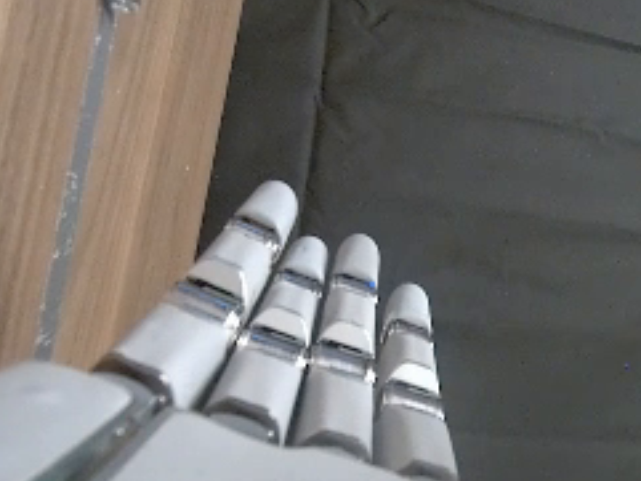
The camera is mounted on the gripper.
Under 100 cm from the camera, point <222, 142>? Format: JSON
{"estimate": true}

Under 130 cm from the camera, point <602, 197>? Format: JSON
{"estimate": true}

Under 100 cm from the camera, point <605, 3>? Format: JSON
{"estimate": true}

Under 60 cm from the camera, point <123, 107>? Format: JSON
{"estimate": true}

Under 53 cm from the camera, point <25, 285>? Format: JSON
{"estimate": true}

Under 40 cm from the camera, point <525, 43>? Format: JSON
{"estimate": false}

